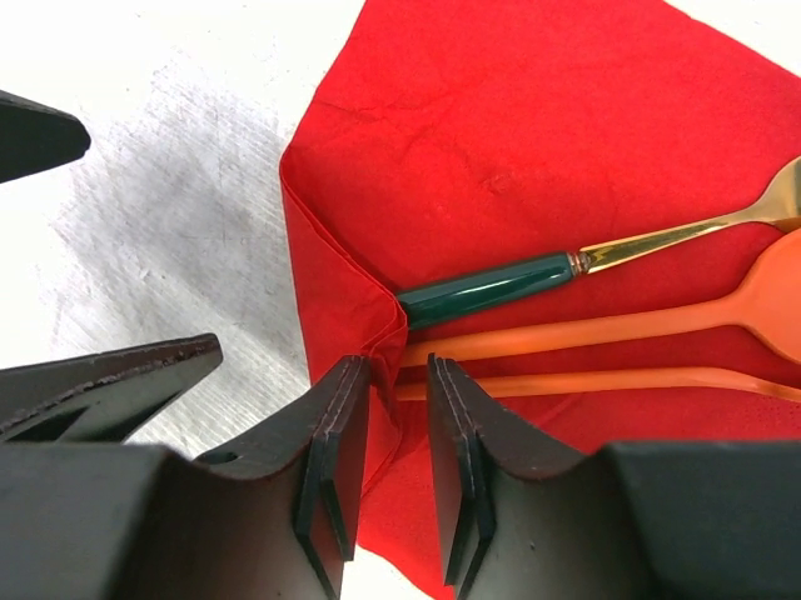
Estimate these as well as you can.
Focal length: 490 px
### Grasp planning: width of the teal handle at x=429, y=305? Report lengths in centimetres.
1.1 centimetres

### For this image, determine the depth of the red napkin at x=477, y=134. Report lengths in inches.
6.0 inches

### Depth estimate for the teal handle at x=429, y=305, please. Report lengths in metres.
0.157 metres

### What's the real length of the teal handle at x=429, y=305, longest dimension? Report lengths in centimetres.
5.2 centimetres

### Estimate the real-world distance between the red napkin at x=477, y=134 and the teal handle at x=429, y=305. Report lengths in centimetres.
5.5 centimetres

